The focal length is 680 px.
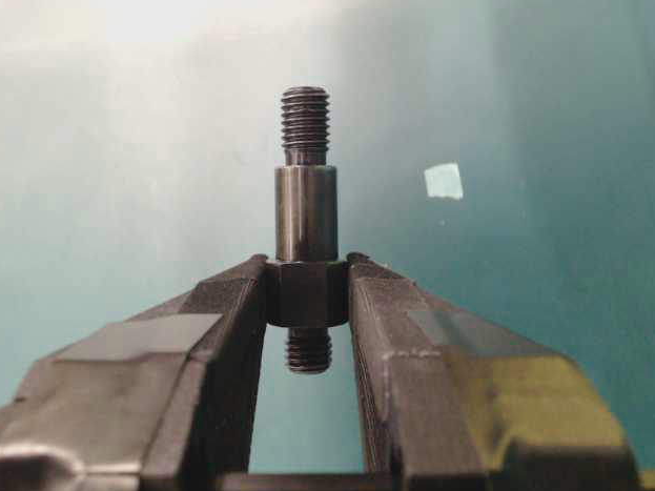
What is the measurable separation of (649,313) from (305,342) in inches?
4.43

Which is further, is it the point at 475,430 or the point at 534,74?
the point at 534,74

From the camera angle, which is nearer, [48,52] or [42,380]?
[42,380]

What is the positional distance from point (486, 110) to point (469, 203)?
0.035m

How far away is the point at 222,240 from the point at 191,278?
0.016 meters

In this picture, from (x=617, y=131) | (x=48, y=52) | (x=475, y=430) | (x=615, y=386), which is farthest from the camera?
(x=48, y=52)

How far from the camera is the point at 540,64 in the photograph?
0.779 feet

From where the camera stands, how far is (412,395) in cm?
8.4

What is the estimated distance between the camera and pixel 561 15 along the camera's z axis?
0.799 ft

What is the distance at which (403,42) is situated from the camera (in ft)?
0.816

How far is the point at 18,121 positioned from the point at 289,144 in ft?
0.527

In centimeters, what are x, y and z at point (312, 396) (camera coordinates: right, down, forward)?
(-0.4, 4.6, 20.6)

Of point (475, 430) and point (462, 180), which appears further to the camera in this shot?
point (462, 180)

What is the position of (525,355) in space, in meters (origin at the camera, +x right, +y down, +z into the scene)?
(0.026, 0.015, 0.091)

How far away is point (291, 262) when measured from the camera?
0.145 m

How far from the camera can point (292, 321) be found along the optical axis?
144 millimetres

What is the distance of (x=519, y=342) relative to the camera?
9.7 cm

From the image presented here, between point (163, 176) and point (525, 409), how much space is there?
0.613ft

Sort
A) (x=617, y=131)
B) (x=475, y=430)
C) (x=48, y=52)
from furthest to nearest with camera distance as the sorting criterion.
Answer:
(x=48, y=52)
(x=617, y=131)
(x=475, y=430)

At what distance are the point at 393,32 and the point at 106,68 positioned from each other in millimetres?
110

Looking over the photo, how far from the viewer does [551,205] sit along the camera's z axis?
0.218 meters

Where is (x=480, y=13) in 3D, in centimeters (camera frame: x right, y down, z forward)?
(5.5, -8.4, 24.9)

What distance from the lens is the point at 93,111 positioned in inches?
10.07
